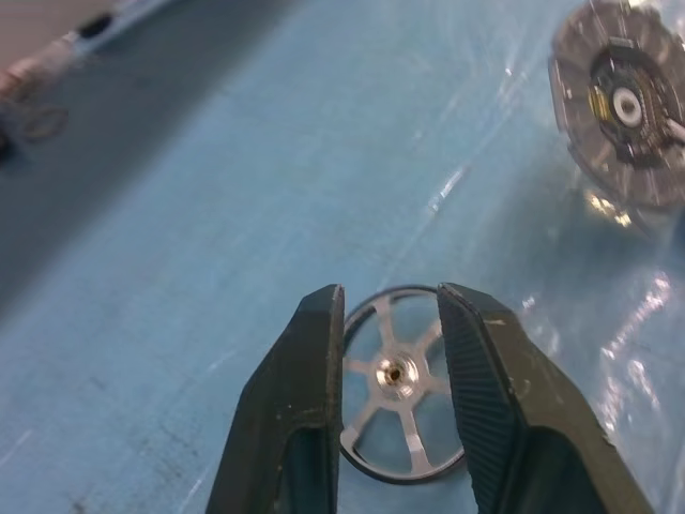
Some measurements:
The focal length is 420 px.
The point at x=603, y=110 vs the point at x=156, y=282, which is nearer the lens?
point at x=603, y=110
What's the straight distance from the point at x=229, y=262 over to the point at x=294, y=154? (in inches) Just the number.
4
Find the distance between the point at x=309, y=159 and the camera. (in inches) Just the number.
12
